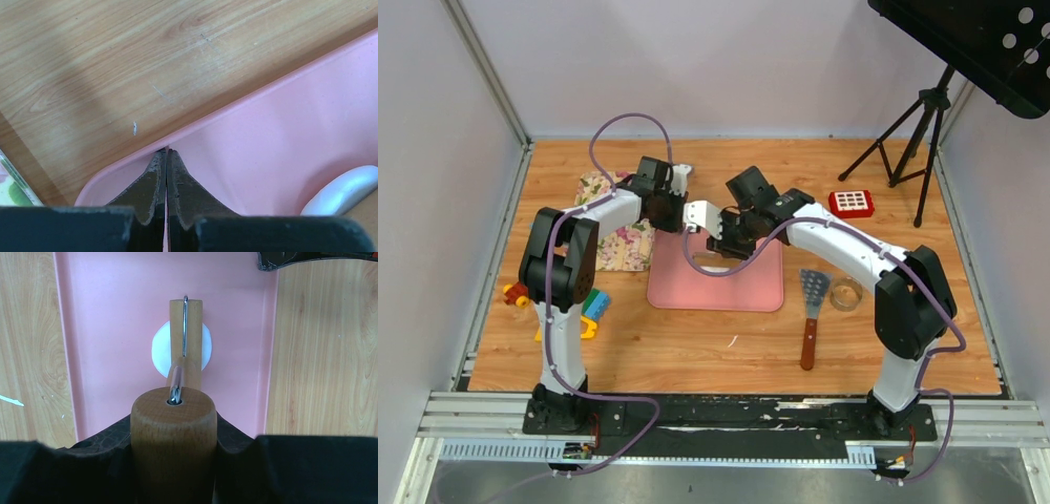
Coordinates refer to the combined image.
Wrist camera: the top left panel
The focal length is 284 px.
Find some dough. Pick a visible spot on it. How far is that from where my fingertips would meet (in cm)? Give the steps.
Where the fingertips would meet: at (167, 155), depth ≈ 14.9 cm
Dough: at (344, 189), depth ≈ 16.6 cm
Forward = object depth - fingertip depth = 16.6 - 14.9 = 1.7 cm
Right of the fingertips ≈ 10.5 cm
Down from the fingertips ≈ 2.2 cm
Total distance = √(forward² + right² + down²) = √(1.7² + 10.5² + 2.2²) = 10.9 cm
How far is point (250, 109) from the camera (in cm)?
15.5
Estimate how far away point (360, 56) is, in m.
0.159
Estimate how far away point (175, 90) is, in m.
0.146
